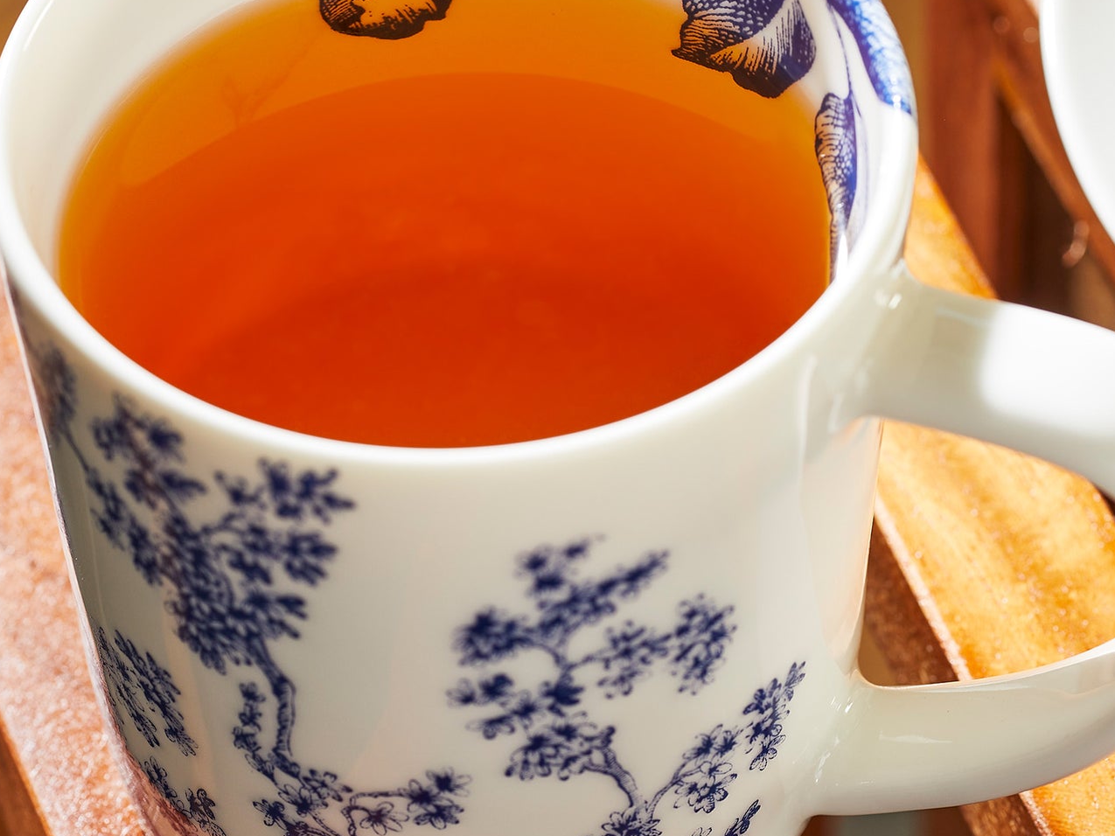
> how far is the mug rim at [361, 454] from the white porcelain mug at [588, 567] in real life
23 mm
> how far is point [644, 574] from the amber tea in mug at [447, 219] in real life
65 mm
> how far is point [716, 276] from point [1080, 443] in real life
56 mm
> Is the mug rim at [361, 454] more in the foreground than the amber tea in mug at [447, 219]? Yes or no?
yes
